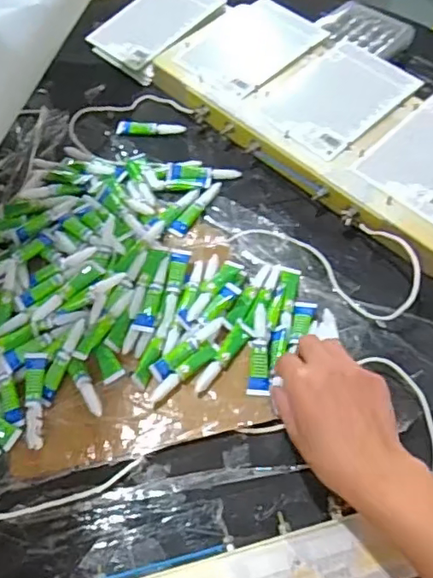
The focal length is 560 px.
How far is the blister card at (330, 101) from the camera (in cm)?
65.0
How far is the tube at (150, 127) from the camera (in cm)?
68.7
